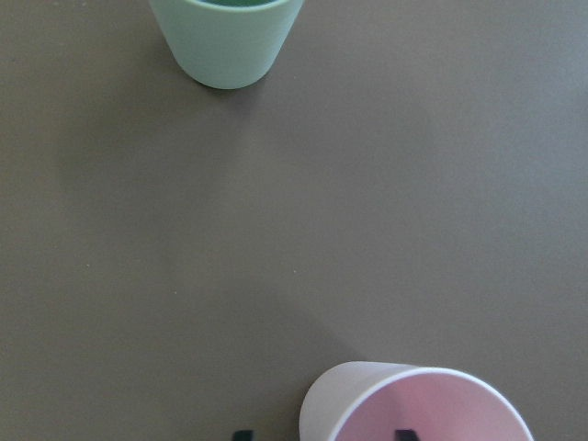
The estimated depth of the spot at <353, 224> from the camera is 23.1 cm.
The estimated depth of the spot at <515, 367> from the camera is 23.3 cm.
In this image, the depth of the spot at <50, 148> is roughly 20.9 cm.
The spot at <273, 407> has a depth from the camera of 20.8 cm.
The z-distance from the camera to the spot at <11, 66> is 21.2 cm.
